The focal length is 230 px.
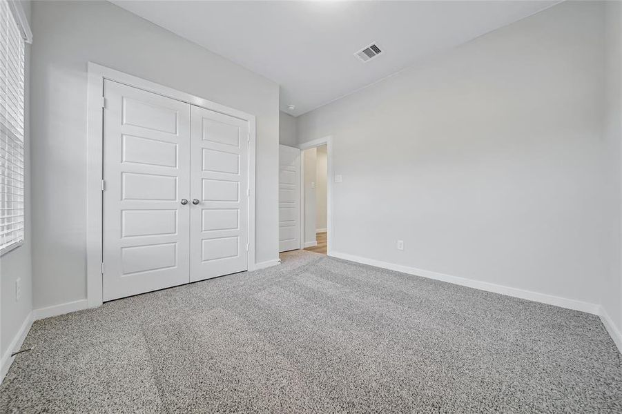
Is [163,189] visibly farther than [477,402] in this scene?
Yes

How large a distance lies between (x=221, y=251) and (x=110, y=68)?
204 cm

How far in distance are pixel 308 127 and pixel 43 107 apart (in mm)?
3462

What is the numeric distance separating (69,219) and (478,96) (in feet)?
13.2

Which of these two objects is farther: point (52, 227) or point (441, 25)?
point (441, 25)

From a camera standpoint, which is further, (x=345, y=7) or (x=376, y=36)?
(x=376, y=36)

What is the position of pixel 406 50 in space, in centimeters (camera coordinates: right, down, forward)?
(113, -185, 268)

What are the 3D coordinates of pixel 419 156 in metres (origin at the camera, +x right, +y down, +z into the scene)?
(1.40, -0.66, 2.93)

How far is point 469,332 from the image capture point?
1.59 metres

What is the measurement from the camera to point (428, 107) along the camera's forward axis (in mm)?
2838

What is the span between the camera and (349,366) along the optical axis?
124 cm

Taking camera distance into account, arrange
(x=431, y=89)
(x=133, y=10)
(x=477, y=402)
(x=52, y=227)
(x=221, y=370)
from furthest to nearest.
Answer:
(x=431, y=89) → (x=133, y=10) → (x=52, y=227) → (x=221, y=370) → (x=477, y=402)

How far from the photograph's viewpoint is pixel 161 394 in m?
1.05

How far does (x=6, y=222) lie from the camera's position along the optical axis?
1.34 metres

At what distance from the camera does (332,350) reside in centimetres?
138

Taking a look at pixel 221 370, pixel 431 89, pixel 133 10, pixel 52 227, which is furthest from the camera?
pixel 431 89

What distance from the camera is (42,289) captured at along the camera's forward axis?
1.74 metres

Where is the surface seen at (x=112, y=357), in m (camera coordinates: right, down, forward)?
(-1.13, 0.86, 1.29)

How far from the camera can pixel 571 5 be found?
1965 mm

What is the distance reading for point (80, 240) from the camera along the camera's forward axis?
6.17ft

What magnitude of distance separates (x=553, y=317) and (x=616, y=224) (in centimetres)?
83

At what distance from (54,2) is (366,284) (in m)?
3.70

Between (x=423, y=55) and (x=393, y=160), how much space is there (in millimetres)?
1287
